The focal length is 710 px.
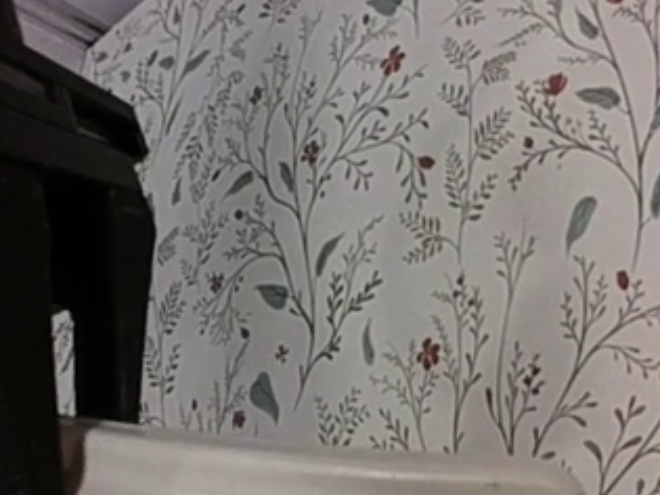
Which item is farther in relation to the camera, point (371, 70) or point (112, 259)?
point (371, 70)

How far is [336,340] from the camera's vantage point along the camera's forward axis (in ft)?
1.239

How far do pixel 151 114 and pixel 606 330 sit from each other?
18.14 inches

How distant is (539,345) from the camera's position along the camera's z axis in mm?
294

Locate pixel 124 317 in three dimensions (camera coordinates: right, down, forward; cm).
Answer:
(-3.9, 1.3, 13.2)

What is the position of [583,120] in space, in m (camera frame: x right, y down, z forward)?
(0.116, -0.059, 0.311)

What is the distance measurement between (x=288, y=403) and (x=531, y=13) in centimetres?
24.8

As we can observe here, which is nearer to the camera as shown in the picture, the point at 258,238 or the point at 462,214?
the point at 462,214

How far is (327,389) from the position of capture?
370 millimetres

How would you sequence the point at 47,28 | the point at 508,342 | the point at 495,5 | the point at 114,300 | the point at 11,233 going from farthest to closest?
1. the point at 47,28
2. the point at 495,5
3. the point at 508,342
4. the point at 114,300
5. the point at 11,233

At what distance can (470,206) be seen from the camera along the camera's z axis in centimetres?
34.2

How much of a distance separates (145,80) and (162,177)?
13.8 cm

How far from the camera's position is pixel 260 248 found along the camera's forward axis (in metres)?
0.447

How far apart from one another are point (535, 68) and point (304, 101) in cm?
17.0

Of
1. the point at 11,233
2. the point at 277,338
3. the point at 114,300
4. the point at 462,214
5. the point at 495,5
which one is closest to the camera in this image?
the point at 11,233

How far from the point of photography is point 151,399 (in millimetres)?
483

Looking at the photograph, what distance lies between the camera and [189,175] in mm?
532

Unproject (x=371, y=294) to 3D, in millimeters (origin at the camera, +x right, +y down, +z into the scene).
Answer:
(22, 24, 370)

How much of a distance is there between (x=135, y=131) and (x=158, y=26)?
22.06 inches

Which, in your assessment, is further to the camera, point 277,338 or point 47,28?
point 47,28

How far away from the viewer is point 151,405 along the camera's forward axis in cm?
47.9

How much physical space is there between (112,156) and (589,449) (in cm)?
21.7

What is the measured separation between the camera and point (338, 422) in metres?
0.358
